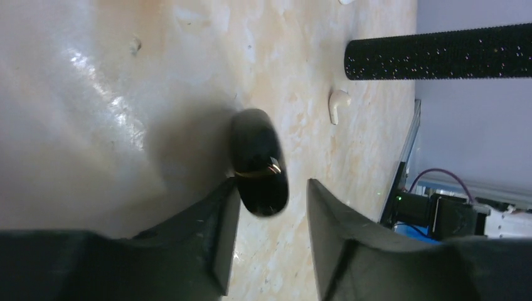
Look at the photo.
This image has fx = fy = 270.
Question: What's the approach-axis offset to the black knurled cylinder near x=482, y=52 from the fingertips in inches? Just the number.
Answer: 4.1

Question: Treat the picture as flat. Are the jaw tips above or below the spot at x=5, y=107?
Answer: below

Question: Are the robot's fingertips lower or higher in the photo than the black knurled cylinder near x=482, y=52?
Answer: lower

